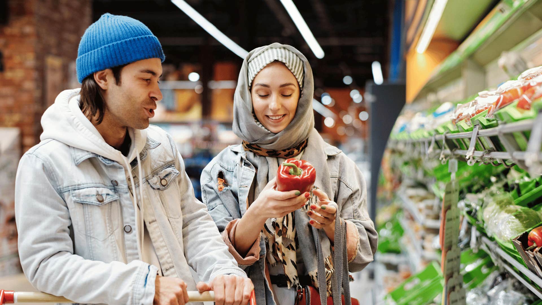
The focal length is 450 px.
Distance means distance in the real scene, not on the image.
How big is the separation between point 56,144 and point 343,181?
1031 mm

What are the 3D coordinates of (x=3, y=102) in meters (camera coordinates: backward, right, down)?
(-6.05, -3.58, -0.67)

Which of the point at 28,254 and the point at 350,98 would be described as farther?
the point at 350,98

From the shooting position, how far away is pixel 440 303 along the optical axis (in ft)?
9.45

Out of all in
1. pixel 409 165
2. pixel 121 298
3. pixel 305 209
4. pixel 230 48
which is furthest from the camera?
pixel 230 48

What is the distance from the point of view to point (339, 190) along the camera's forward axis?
1.78 metres

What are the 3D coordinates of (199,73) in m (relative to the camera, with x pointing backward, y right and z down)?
(-15.45, -2.45, -2.70)

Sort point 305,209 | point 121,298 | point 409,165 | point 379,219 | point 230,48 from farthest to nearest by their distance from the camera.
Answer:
point 230,48 > point 379,219 > point 409,165 > point 305,209 > point 121,298

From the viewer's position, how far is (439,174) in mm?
2953

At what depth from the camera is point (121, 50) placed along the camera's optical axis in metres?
1.42

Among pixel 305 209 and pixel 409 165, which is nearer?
pixel 305 209

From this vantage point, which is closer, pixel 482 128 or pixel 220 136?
pixel 482 128

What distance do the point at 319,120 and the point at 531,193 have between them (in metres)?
32.9

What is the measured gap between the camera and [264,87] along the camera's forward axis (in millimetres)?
1674

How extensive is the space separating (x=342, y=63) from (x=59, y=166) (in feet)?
70.5

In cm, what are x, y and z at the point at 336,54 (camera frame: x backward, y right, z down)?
(-2000, 290, -431)

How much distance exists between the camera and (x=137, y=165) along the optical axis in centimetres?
152

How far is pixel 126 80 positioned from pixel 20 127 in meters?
5.38

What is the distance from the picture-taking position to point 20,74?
237 inches

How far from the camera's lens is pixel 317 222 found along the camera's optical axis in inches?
63.0

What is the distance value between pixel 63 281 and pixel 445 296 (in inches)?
57.5

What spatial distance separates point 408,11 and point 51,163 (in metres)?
5.94

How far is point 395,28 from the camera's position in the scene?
9227 mm
